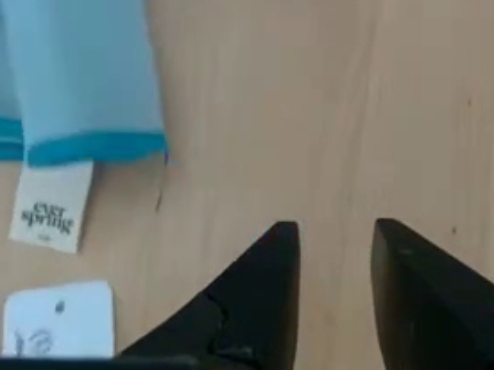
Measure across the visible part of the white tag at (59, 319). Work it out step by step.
Physical size ≈ 3.5 cm
Edges: (4, 319), (111, 319)
Size in pixels = 111 - 4 = 107 px
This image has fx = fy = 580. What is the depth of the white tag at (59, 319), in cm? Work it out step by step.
Distance = focal length * physical size / size in pixels = 580 * 3.5 / 107 = 19.0 cm
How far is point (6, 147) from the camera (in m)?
0.20
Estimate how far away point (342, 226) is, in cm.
19.8
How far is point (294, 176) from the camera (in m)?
0.20
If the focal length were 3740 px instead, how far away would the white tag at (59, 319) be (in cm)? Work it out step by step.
Distance = focal length * physical size / size in pixels = 3740 * 3.5 / 107 = 122.3 cm
